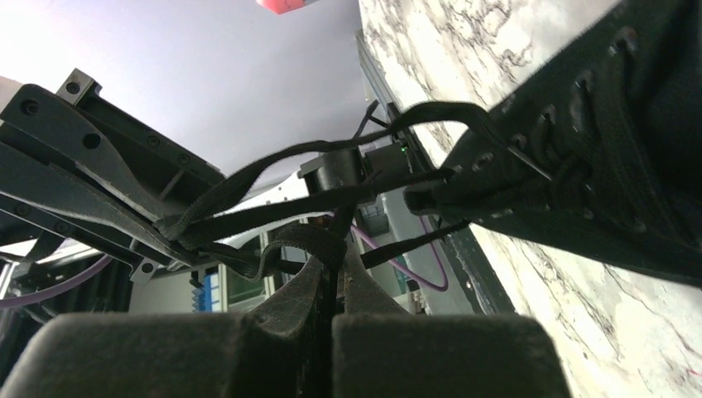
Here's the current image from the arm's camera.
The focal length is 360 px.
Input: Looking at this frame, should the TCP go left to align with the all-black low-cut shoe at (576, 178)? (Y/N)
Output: N.
